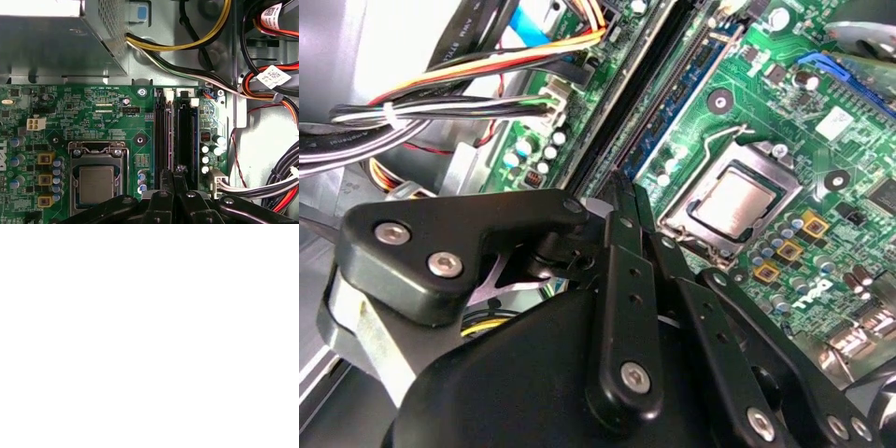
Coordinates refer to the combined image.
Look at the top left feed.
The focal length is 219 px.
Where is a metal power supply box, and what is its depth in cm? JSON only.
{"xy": [38, 14], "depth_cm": 5.7}
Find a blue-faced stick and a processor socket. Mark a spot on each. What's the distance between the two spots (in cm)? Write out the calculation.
Blue-faced stick: at (195, 131), depth ≈ 17.7 cm
Processor socket: at (96, 180), depth ≈ 18.9 cm
Offset across the image ≈ 9.5 cm
Depth offset = 18.9 - 17.7 = 1.2 cm
Straight-line distance = √(offset across the image² + depth offset²) = √(9.5² + 1.2²) = 9.6 cm
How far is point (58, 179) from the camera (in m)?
0.185
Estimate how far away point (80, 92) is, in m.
0.196
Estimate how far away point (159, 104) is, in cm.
19.6
